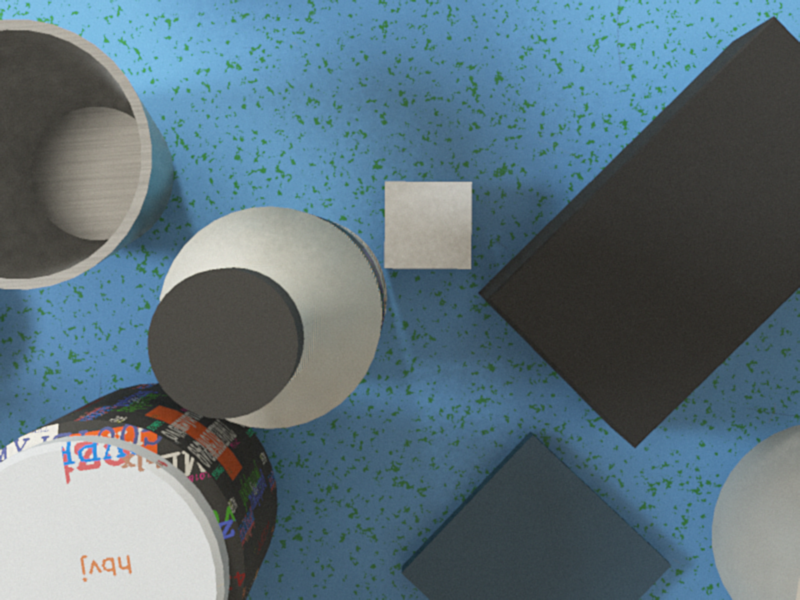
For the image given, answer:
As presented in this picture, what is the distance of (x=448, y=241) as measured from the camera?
46.2 centimetres

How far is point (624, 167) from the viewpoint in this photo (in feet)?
1.43

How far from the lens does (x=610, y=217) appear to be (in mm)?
436

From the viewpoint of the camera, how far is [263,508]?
1.460 feet

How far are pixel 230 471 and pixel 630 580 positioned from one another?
165 mm

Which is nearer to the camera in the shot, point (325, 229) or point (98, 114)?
point (325, 229)

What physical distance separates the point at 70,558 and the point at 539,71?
0.805 feet

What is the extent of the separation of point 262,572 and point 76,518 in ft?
0.47

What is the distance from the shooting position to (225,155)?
49.1 cm

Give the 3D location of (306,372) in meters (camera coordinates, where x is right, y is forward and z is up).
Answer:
(-0.023, 0.319, -0.018)

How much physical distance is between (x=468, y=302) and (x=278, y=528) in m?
0.11

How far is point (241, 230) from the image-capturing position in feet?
1.11

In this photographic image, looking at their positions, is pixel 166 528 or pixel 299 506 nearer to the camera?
pixel 166 528

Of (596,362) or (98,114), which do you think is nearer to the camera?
(596,362)

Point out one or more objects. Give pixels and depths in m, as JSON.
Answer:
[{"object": "cube", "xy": [428, 225], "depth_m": 0.462}, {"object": "cup", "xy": [71, 157], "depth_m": 0.487}]

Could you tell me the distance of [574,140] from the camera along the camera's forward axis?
1.609 feet

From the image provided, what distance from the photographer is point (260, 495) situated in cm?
44.5

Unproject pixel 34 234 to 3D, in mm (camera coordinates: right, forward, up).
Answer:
(-128, 461, 23)
